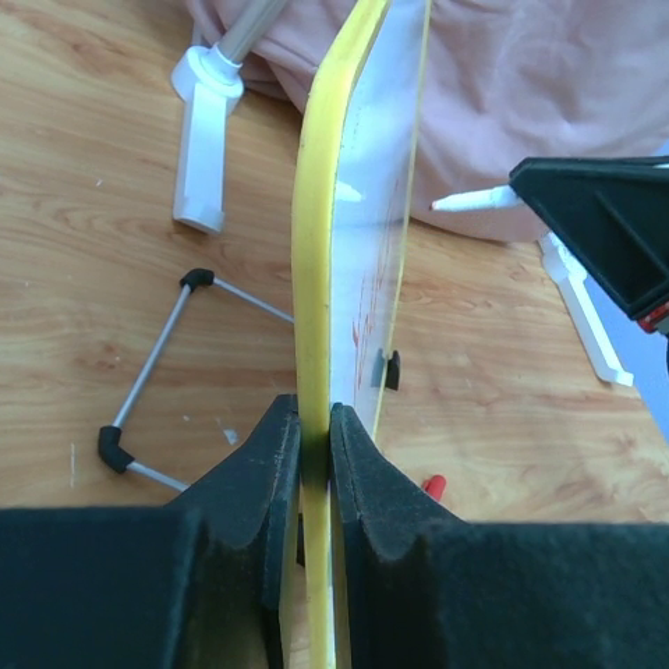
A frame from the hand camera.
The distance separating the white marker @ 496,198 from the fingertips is 17.5 cm.
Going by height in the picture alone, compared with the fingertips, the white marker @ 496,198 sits higher.
